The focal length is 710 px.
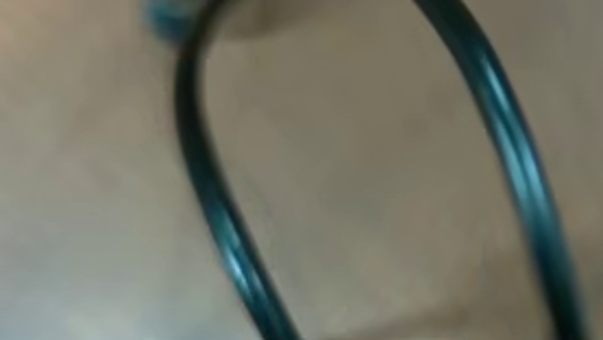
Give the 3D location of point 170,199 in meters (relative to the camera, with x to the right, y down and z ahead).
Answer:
(-0.025, 0.006, 0.141)

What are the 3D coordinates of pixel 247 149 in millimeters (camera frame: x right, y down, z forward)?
(-10, -4, 137)

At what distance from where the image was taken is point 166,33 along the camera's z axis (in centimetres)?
14.5

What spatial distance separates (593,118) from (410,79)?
0.03 meters

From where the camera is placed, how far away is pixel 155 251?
140 millimetres

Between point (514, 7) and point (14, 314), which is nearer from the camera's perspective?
point (514, 7)

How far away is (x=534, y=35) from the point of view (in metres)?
0.12

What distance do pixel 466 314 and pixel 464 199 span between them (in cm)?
2.0

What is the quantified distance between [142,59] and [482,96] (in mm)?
69

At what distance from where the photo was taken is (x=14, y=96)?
0.508 feet

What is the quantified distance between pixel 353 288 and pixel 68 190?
0.06 meters

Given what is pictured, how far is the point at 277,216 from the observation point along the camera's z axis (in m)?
0.13

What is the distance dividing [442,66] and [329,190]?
3.1 centimetres

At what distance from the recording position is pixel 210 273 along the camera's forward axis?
13.6 cm

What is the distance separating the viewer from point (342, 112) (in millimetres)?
131

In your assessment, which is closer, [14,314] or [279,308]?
[279,308]

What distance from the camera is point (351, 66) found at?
0.433ft

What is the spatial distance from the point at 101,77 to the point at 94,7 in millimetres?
15

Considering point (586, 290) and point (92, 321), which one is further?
point (92, 321)

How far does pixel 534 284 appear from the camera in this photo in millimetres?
118

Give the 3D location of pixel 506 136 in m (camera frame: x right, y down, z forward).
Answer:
(0.036, -0.006, 0.122)
